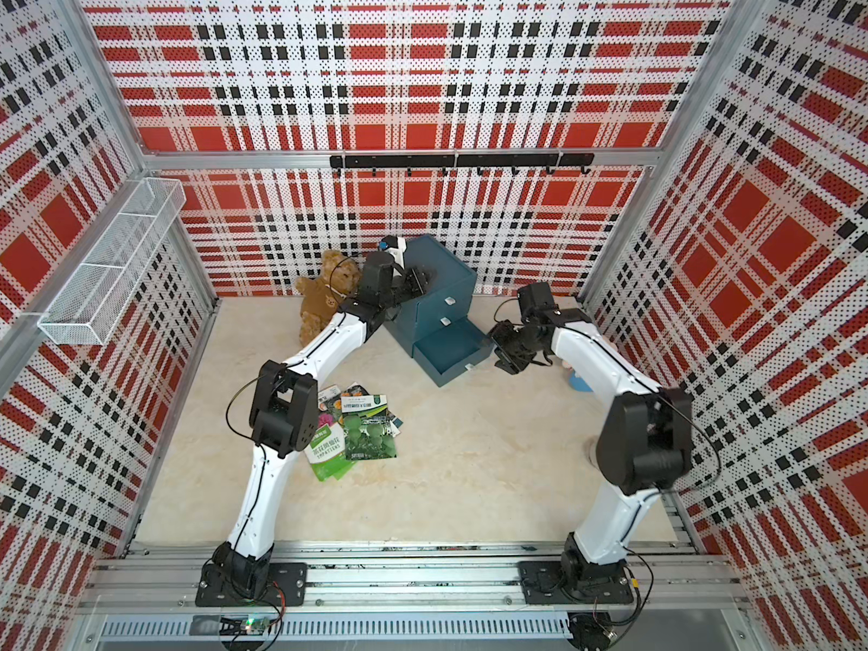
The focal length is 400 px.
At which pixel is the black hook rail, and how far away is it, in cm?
(585, 161), 90.9 cm
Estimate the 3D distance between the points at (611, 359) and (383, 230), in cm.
71.3
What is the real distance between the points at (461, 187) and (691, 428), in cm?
73.4
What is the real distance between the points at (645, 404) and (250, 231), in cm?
99.6
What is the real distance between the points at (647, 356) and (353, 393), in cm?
75.2
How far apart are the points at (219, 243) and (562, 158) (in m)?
0.910
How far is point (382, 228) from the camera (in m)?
1.107
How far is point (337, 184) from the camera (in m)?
0.992
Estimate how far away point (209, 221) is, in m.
1.072
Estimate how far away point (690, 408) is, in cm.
49.0
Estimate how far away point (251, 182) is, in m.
0.981
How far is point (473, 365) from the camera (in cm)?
104.0
